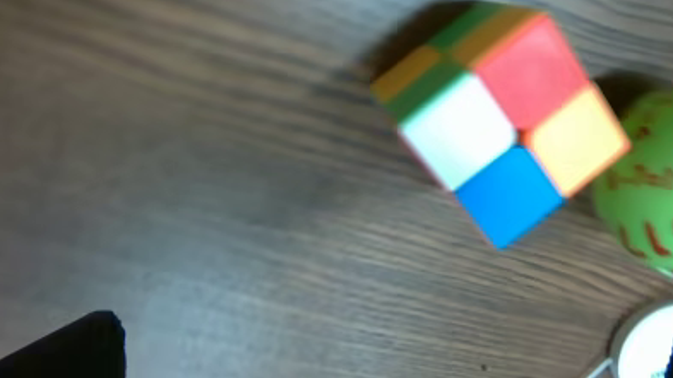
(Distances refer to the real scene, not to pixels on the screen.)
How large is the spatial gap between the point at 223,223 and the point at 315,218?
3.2 cm

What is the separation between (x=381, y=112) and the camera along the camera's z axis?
0.629ft

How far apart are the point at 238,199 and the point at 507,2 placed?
4.53 inches

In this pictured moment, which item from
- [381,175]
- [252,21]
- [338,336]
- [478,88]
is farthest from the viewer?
[338,336]

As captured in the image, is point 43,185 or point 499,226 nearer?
point 499,226

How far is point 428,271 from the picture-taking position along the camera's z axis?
218 millimetres

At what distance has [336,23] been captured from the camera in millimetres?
179

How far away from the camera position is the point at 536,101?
14.3 cm

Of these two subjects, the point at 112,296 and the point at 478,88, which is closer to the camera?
the point at 478,88

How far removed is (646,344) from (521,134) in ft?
0.485

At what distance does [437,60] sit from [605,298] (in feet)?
0.468

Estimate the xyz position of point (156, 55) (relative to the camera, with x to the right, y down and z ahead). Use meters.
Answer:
(-0.056, -0.042, 0.178)

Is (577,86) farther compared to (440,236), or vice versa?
(440,236)

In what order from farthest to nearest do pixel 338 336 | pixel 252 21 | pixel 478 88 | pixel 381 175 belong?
pixel 338 336, pixel 381 175, pixel 252 21, pixel 478 88

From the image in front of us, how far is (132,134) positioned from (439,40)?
0.340 ft

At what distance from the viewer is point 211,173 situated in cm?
19.4

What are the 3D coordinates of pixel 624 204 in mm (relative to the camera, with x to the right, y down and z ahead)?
(91, 5, 168)

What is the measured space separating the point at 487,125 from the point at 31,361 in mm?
110

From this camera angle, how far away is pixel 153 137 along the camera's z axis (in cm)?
18.7

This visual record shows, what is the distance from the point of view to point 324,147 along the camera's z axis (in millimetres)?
195

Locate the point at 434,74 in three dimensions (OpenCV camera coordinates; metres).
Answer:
(0.028, -0.032, 0.154)

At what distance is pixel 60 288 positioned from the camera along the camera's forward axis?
0.204m

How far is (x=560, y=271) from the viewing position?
22.5cm
